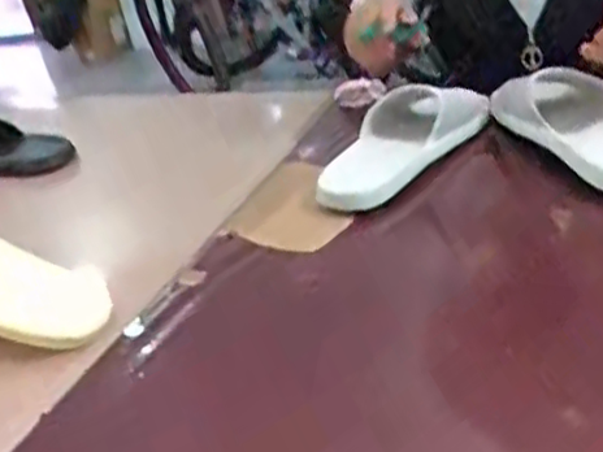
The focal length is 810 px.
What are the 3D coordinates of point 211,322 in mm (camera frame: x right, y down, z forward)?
(-84, 90, 757)

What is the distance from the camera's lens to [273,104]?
164.8 cm

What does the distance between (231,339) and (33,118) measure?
2.989 ft

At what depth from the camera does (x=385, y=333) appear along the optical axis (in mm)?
821

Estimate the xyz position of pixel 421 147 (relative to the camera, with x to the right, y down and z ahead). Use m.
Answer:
(0.135, -0.088, 0.910)

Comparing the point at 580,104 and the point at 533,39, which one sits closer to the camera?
the point at 580,104

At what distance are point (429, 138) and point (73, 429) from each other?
0.483 meters

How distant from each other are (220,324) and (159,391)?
0.081 metres

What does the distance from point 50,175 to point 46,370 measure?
0.560 metres

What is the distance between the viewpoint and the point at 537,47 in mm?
1033

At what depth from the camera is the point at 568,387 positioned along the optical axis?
83.1 cm

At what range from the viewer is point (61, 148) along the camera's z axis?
1166 mm

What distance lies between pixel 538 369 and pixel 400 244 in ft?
0.626

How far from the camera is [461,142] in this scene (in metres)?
0.938

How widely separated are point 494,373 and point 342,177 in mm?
261

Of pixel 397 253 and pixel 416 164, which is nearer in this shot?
pixel 397 253

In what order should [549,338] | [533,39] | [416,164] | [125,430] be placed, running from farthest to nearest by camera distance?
[533,39]
[416,164]
[549,338]
[125,430]

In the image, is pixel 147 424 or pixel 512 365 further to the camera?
pixel 512 365

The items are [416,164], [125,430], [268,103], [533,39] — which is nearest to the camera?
[125,430]

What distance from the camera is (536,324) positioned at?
814 mm

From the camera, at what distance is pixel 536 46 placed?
103.3 centimetres

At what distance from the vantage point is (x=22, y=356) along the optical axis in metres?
0.740

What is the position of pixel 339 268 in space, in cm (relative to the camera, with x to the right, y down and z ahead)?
(3.8, 4.2, 80.3)
